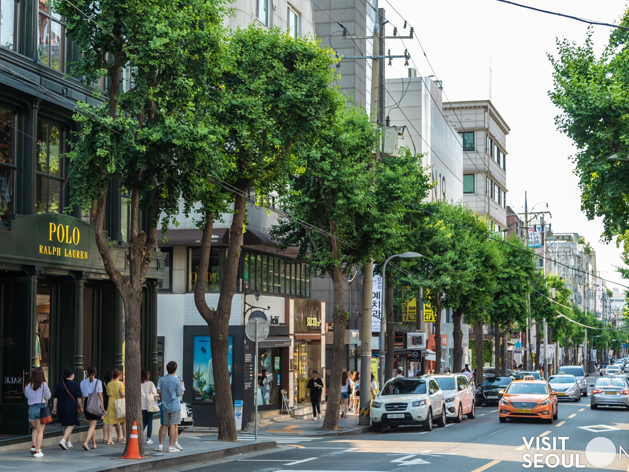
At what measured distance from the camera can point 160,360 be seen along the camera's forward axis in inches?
1139

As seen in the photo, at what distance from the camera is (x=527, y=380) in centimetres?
3126

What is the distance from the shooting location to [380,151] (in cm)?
2878

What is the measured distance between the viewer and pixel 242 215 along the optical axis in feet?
70.6

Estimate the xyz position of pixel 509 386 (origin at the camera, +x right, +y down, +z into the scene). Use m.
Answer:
(7.41, 5.74, 30.88)

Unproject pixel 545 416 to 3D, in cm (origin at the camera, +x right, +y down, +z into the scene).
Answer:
(821, 639, 2884)

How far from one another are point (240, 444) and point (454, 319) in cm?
2796

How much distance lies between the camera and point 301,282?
121 ft

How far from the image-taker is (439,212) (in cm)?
4067

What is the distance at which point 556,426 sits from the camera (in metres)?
28.1

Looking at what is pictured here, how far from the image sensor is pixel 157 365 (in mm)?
23457

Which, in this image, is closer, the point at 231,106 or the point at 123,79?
the point at 123,79

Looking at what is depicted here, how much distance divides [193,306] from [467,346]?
49.8m

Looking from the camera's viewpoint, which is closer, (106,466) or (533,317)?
(106,466)

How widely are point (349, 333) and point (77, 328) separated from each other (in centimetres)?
2480

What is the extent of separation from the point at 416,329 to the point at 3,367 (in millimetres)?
41036

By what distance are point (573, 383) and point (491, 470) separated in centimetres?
3489

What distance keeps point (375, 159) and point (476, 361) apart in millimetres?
31395

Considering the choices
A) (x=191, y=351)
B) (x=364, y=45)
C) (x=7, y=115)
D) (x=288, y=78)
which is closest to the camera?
(x=7, y=115)

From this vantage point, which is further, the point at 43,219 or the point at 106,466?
the point at 43,219

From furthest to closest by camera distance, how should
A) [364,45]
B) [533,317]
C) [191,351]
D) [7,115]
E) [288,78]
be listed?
1. [533,317]
2. [364,45]
3. [191,351]
4. [288,78]
5. [7,115]

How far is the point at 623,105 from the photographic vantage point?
23915 mm

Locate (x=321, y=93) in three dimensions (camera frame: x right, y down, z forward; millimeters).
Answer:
(177, -3740, 21373)
